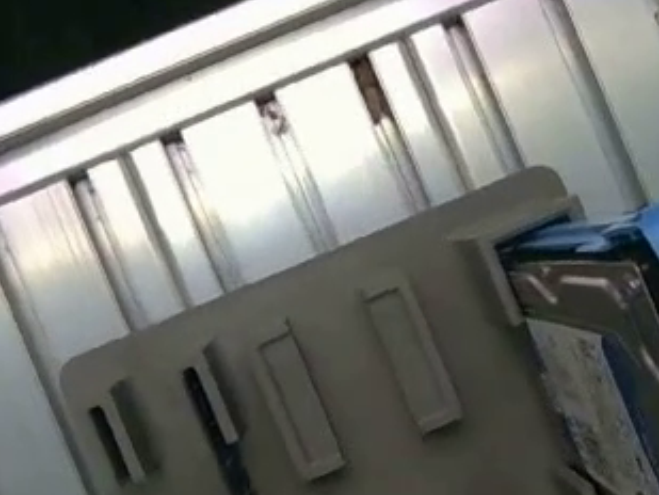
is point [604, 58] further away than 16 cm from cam Yes
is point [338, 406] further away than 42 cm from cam No
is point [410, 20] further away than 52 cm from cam No
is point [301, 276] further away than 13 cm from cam Yes
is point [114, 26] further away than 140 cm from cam No
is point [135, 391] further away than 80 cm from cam No
